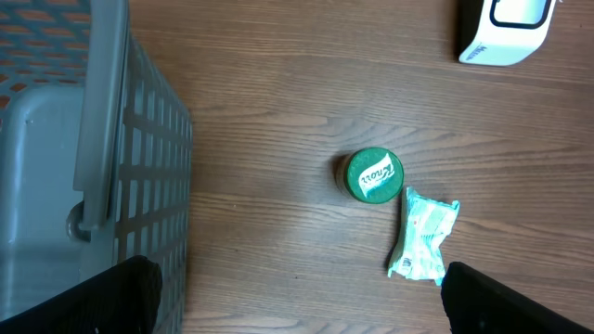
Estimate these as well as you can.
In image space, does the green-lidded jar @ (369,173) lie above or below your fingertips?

above

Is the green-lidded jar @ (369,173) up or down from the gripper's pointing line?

down

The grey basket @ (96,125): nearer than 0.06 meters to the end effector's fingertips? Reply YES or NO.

NO

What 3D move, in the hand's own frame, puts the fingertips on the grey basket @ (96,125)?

0.099 meters left / 0.026 meters up / 0.071 meters forward

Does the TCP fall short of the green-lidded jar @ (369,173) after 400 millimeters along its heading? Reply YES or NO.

NO

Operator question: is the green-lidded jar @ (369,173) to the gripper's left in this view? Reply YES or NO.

NO

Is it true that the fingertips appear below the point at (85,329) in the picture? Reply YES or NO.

NO

